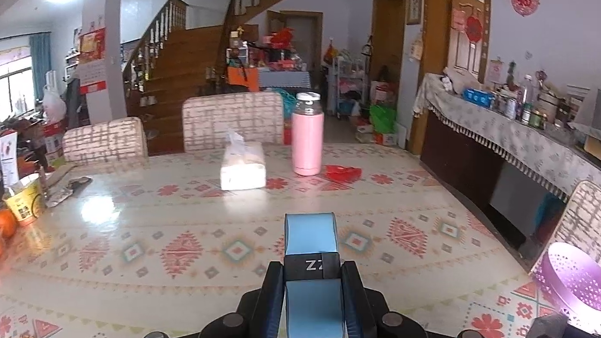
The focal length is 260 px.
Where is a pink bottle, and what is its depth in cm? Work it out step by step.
Pixel: (308, 115)
Opposite edges: (305, 175), (309, 92)
Size in the image = √((309 − 305)² + (175 − 92)²) = 83 px
True size ≈ 18.7 cm
Depth = focal length × true size ÷ size in the image = 260 × 18.7 ÷ 83 = 58.6 cm
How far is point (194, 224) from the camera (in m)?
0.44
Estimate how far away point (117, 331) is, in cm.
23.5
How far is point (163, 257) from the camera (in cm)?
35.9
